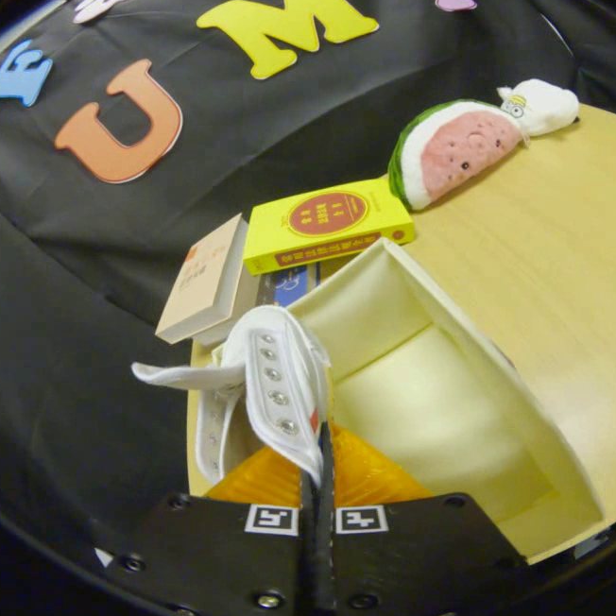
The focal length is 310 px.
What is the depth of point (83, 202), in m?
0.58
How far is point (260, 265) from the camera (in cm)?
46.4
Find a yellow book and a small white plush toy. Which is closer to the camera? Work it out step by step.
Yellow book: pixel (324, 224), depth ≈ 46.1 cm
Small white plush toy: pixel (539, 103), depth ≈ 36.3 cm
Comparison: 36.3 < 46.1
Closer to the camera: small white plush toy
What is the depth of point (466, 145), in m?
0.40
